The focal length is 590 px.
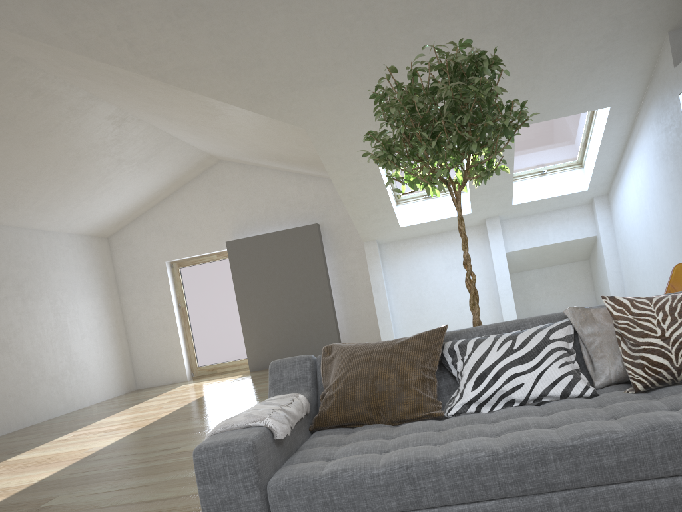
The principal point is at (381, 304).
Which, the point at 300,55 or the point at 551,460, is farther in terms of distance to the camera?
the point at 300,55

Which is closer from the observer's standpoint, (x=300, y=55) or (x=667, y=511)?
(x=667, y=511)

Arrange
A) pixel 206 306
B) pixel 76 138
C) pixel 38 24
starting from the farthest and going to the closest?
pixel 206 306, pixel 76 138, pixel 38 24

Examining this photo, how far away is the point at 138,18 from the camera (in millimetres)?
4752

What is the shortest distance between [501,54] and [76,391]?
25.2 feet

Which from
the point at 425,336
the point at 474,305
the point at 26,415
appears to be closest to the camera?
the point at 425,336

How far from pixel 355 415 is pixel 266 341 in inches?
312

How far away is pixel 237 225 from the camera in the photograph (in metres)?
10.3

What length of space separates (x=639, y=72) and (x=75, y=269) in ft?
28.0

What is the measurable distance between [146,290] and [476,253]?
588cm

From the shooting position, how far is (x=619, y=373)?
2.13m

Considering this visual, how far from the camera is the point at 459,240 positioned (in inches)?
352

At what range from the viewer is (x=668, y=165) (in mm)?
6172

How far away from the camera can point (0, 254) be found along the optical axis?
8.02 meters

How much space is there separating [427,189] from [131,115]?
5.91 metres

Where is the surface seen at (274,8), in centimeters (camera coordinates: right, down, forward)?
(-87, -242, 482)

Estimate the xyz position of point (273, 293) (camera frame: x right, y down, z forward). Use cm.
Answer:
(-182, -19, 991)

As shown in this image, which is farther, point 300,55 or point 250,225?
point 250,225

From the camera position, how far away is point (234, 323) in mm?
10570

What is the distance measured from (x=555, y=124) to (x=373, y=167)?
7.78ft

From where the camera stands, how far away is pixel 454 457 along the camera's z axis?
66.2 inches

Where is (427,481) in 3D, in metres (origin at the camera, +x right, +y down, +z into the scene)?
(0.13, 0.50, 1.69)

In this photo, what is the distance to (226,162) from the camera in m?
10.2
